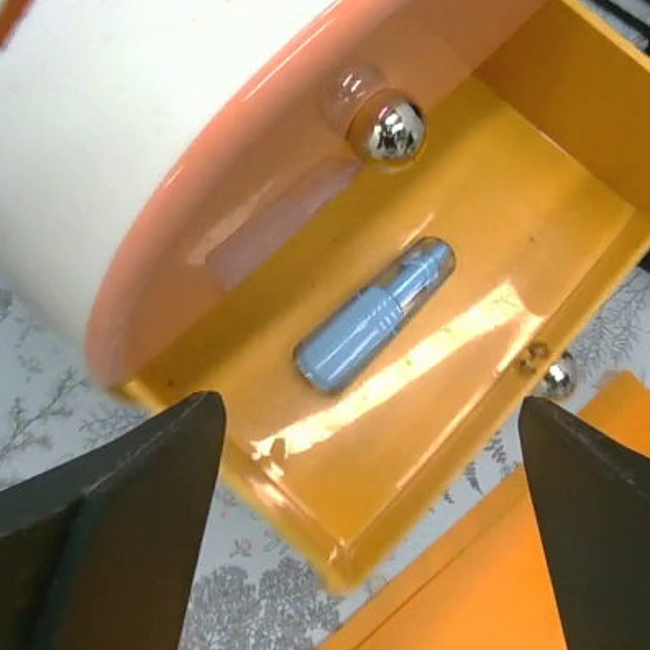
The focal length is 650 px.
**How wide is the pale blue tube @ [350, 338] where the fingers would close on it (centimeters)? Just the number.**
2.2

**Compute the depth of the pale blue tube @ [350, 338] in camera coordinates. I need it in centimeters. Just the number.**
26.6

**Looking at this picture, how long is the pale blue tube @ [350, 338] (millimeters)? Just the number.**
84

